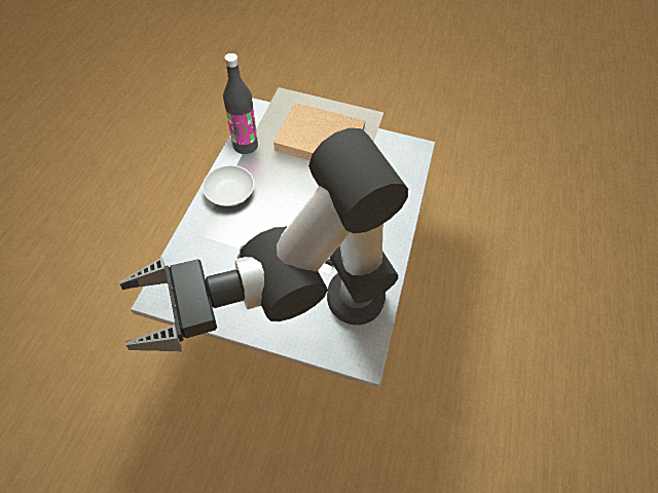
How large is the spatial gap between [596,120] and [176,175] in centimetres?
227.1

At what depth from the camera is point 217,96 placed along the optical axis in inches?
94.74

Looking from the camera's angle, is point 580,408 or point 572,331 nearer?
point 580,408

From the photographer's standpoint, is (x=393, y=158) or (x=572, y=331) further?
(x=572, y=331)

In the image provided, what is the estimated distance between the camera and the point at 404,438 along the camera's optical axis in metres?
1.55

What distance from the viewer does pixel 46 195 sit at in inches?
79.40

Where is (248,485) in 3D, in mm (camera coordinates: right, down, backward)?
(-267, 791, -1457)

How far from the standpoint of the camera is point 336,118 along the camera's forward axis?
53.36 inches

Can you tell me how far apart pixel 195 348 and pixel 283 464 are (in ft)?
1.75

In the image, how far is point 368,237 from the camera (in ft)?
2.44

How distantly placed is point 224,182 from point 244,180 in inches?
2.22

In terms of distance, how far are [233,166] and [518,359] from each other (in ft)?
4.27

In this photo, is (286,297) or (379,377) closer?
(286,297)

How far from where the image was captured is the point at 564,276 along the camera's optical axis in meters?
1.92

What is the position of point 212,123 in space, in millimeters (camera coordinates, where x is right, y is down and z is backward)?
(-609, -641, -2297)

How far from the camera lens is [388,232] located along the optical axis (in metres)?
1.19

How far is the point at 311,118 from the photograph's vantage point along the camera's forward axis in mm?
1350
